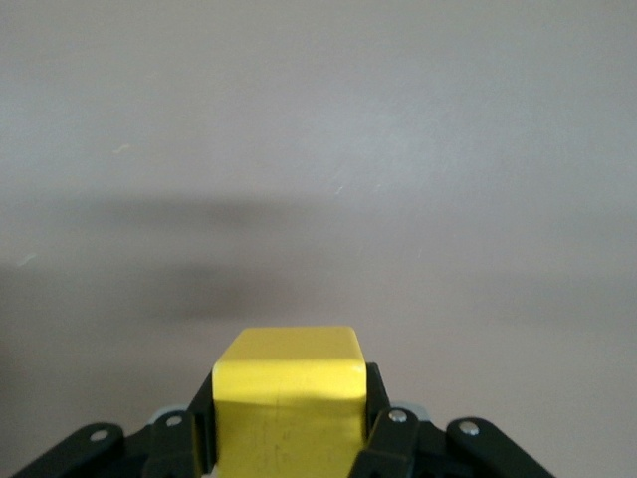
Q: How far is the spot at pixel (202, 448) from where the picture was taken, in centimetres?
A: Approx. 11.8 cm
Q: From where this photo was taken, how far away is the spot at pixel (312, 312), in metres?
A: Approx. 0.405 m
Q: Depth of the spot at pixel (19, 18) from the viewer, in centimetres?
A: Approx. 35.4 cm
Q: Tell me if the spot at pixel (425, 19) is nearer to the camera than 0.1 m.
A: No
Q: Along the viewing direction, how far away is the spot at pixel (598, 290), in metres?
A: Approx. 0.408 m
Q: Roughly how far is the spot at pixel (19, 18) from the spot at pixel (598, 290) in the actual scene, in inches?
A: Approx. 24.9 in
